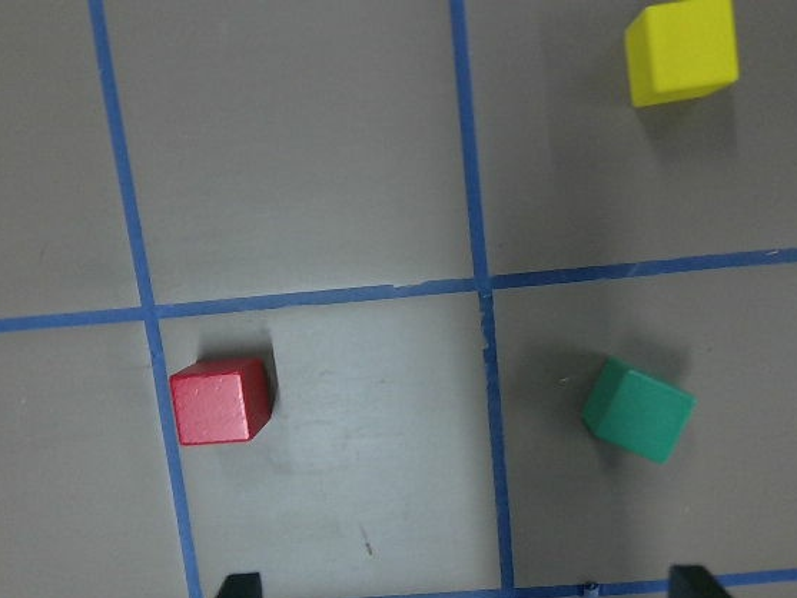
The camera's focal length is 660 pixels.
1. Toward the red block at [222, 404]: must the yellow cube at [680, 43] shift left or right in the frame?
left
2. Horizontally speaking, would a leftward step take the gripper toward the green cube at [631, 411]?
no
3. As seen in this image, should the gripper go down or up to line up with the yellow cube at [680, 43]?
up
